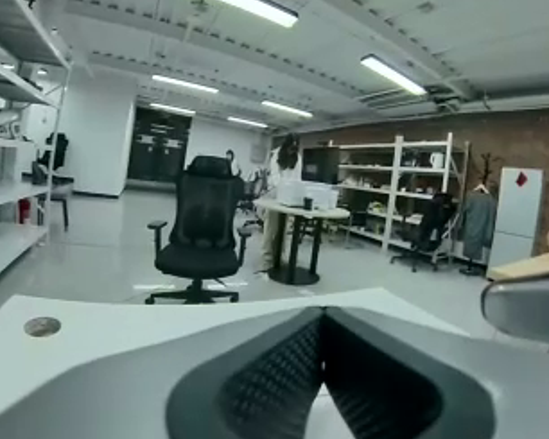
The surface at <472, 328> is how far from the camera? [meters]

around 1.606 meters

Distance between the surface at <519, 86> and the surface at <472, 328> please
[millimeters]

around 3001 millimeters

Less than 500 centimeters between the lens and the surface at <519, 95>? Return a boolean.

true

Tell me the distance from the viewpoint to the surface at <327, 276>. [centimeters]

around 255.7 centimeters

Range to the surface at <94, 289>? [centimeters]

around 169.9 centimeters

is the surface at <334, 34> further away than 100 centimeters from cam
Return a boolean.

true

